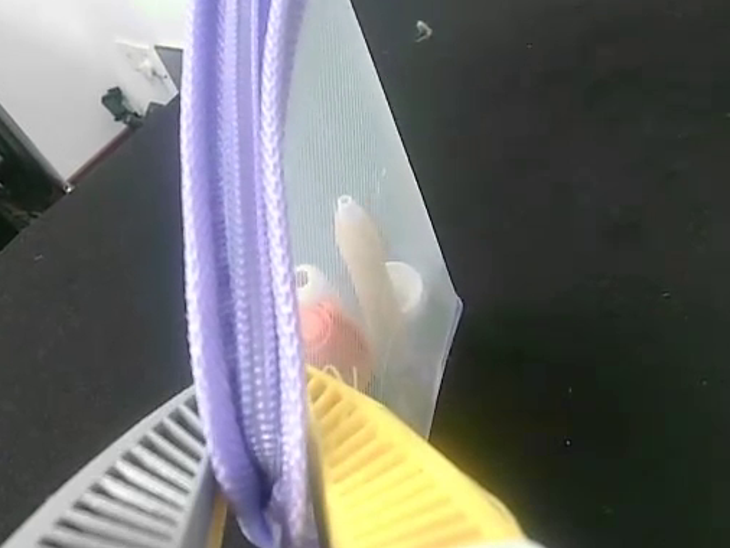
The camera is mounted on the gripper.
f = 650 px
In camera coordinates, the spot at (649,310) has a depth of 28 centimeters.
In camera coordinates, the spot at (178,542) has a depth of 9 centimeters.
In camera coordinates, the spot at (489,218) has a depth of 34 centimeters.
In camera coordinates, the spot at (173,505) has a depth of 9 centimeters.
